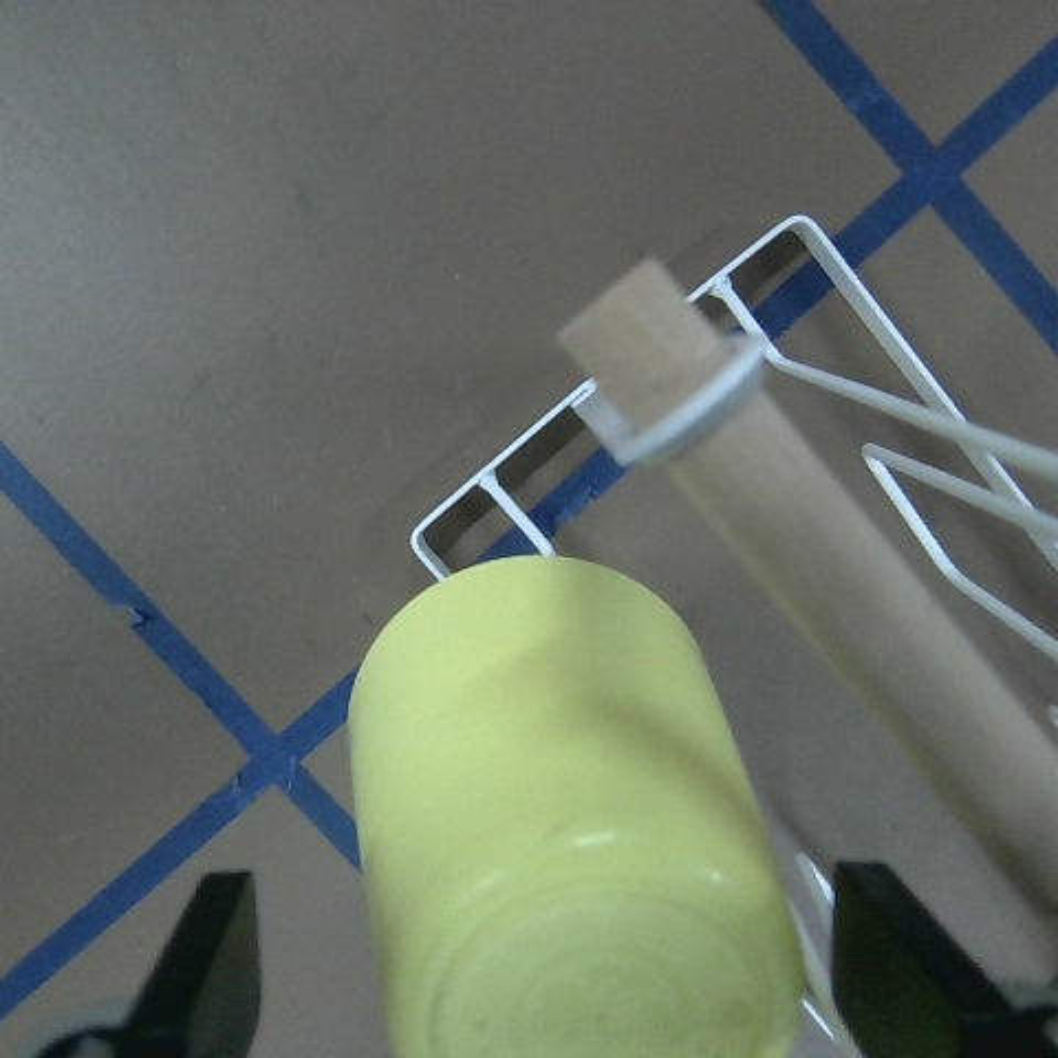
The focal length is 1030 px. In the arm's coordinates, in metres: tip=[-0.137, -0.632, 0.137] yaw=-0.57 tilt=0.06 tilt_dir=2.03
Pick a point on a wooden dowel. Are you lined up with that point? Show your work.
Wooden dowel: pixel (810, 505)
Where the gripper would land: (538, 898)
Offset right in the picture ≈ 0.029 m
Offset up in the picture ≈ 0.064 m
Picture right, in the arm's axes = (cos(yaw), sin(yaw)) = (cos(-0.57), sin(-0.57)) = (0.842, -0.540)
Picture up, in the arm's axes = (-sin(yaw), cos(yaw)) = (0.540, 0.842)
Move = offset right × picture right + offset up × picture up = 0.029 × (0.842, -0.540) + 0.064 × (0.540, 0.842) = (0.059, 0.038) m
New position = tip + move = (-0.137, -0.632) + (0.059, 0.038) = (-0.078, -0.594) m
Distance to move = √(0.059² + 0.038²) = 0.070 m
Lined up (within 0.02 m)? 0.070 ≥ 0.02, so no
